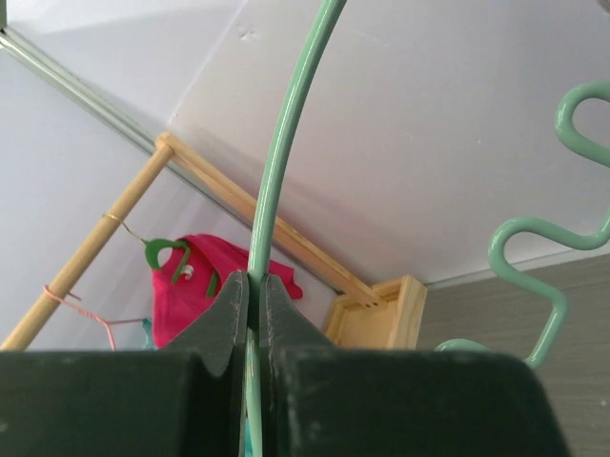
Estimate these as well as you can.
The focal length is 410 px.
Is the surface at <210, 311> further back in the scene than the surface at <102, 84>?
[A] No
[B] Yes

A

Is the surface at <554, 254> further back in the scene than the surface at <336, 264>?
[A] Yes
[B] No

B

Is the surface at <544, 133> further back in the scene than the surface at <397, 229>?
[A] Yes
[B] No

B

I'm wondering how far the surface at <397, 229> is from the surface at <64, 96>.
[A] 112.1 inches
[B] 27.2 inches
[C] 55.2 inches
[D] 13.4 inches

B

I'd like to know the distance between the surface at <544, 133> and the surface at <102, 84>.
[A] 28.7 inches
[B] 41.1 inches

A

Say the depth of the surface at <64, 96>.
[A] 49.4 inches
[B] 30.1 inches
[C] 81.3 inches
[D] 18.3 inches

B

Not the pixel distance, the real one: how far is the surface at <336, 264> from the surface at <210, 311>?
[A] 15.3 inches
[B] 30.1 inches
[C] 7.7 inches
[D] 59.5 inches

B

